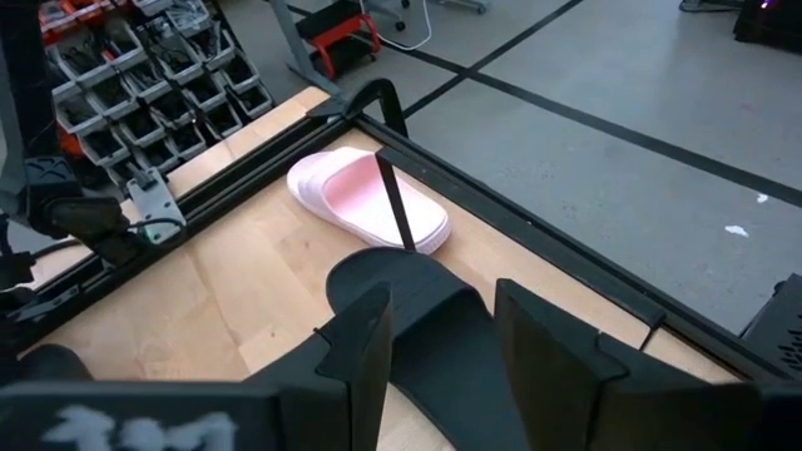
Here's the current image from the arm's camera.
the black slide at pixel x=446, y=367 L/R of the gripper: Right.
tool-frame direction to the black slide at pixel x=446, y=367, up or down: Down.
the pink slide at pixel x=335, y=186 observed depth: 481 millimetres.
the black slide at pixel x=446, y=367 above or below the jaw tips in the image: Below.
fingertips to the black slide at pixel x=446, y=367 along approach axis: 148 millimetres.
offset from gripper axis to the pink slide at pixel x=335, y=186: 91 millimetres left and 67 millimetres down.
